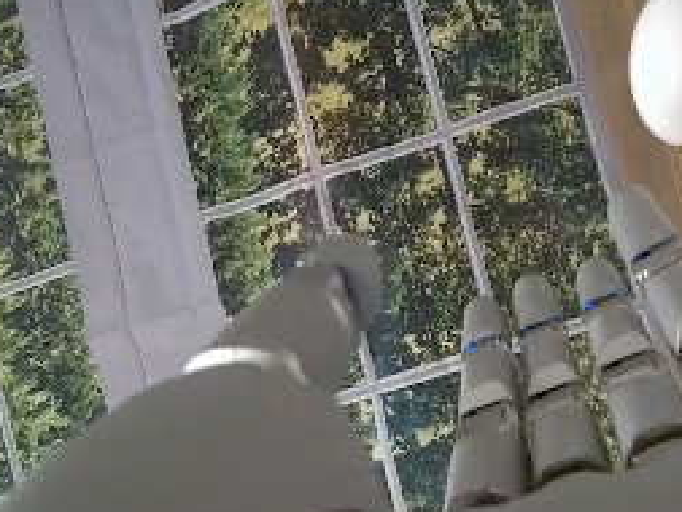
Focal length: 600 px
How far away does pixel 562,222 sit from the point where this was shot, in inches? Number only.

20.7

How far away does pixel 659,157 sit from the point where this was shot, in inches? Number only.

14.3

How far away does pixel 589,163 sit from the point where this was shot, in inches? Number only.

20.6

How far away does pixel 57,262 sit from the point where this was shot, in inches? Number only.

28.7

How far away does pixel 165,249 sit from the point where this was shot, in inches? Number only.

26.9

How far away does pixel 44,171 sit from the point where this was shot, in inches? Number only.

29.6

